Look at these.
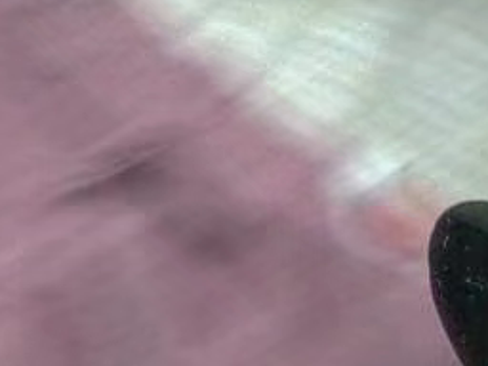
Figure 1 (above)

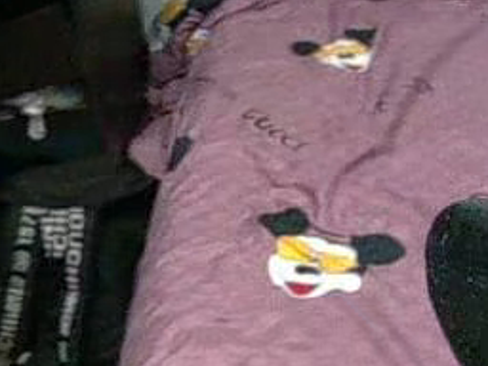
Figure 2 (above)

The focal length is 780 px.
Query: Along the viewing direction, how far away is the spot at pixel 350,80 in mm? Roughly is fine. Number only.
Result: 1046
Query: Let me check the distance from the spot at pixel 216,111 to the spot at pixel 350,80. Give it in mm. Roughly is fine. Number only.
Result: 185
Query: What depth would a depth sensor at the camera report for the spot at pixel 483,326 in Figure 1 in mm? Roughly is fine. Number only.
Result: 94
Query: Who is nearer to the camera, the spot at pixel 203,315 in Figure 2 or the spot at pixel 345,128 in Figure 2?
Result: spot at pixel 203,315 in Figure 2
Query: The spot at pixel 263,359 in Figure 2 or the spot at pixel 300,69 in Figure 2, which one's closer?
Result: spot at pixel 263,359 in Figure 2
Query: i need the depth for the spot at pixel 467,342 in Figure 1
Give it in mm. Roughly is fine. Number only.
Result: 98
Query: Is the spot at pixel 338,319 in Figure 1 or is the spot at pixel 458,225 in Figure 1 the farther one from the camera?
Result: spot at pixel 338,319 in Figure 1
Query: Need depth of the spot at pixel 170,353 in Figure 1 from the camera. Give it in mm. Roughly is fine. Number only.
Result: 339
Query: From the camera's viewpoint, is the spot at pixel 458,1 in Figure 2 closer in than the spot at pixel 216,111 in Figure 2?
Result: Nope
